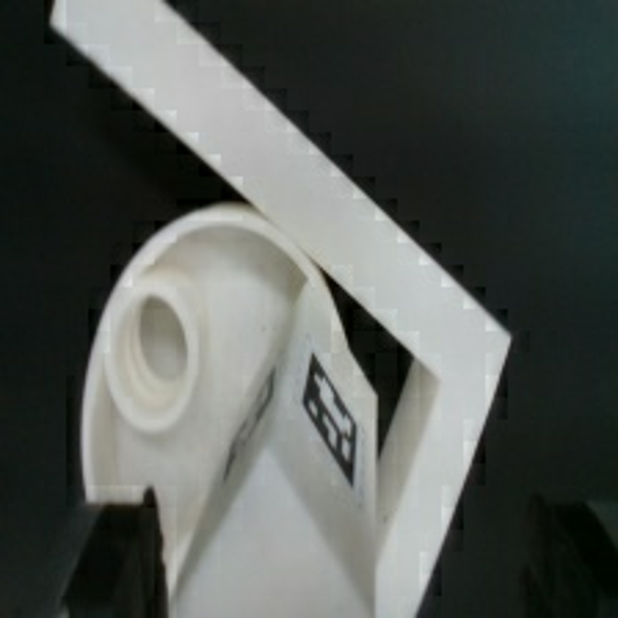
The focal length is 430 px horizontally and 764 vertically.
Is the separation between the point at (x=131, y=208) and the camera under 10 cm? nope
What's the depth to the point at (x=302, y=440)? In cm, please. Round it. 11 cm
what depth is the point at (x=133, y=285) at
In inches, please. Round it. 6 in
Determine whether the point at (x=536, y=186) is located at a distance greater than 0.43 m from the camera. nope
